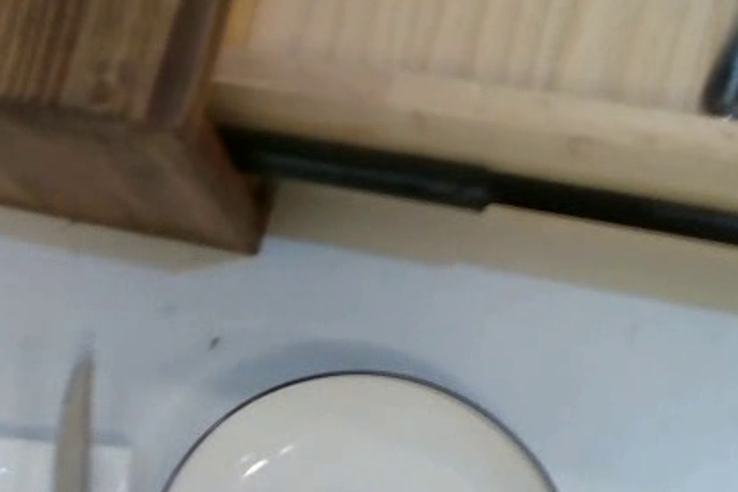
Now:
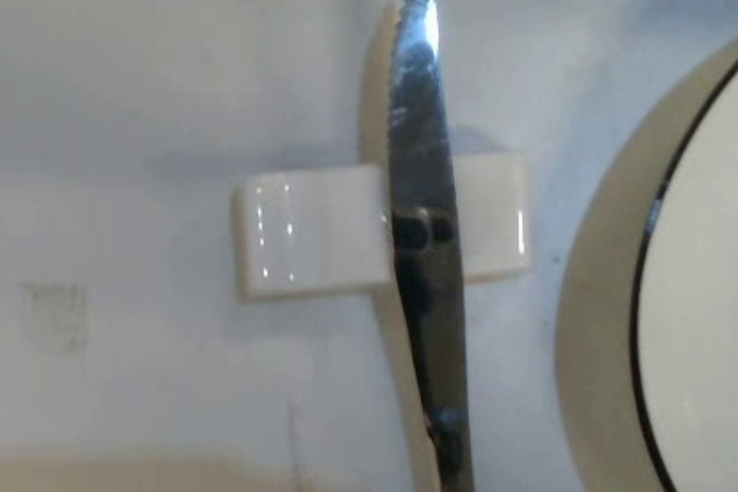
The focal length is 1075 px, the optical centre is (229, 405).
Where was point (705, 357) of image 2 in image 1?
out of view
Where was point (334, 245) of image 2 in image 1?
[26, 481]
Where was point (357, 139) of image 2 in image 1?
[63, 428]
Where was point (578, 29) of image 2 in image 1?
[184, 389]
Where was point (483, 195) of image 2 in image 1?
[103, 467]
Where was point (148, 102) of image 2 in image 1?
out of view
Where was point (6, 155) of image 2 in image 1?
out of view
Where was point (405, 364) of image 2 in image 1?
out of view
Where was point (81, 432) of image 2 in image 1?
out of view
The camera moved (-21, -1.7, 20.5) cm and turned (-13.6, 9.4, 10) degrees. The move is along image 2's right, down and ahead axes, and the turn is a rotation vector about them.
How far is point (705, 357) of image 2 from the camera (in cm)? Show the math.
Match in image 1: out of view, so can't triangulate
Depth by eye ~ 27.7 cm
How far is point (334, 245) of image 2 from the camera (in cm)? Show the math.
Match in image 1: (26, 481)
Lens distortion: small
Corrected for the turn = (26, 481) rotated by (13.6, -9.4, -10) degrees = (-172, 275)
Parallax in x = -172 - 334 = -506 px
Pixels from centre = -172 - 229 = -401 px
Depth = (focal length * move right - pixels from centre * move ahead) / parallax = (1075 * (-21) - (-401) * 20.5) / (-506) = (-22575 - (-8220.5)) / (-506) = -14354.5 / (-506) = 28.4 cm
